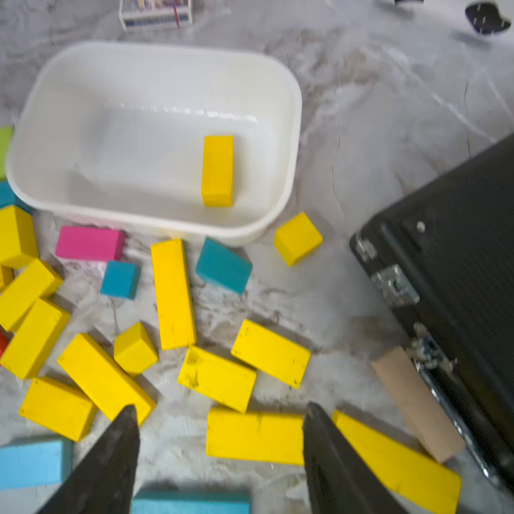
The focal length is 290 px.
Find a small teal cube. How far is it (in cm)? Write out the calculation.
Pixel: (120, 282)
Edges: (104, 276), (137, 283)
Apparent span = sqrt((137 - 104)**2 + (283 - 276)**2) = 34 px
Physical span ~ 3.2 cm
Depth = focal length * physical span / apparent span = 290 * 3.2 / 34 = 27.3 cm
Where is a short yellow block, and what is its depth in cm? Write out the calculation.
Pixel: (57, 407)
Edges: (27, 392), (91, 422)
Apparent span = sqrt((91 - 27)**2 + (422 - 392)**2) = 71 px
Physical span ~ 6.2 cm
Depth = focal length * physical span / apparent span = 290 * 6.2 / 71 = 25.3 cm
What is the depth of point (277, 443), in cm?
22.1
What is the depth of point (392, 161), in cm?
29.0
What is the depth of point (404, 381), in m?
0.226
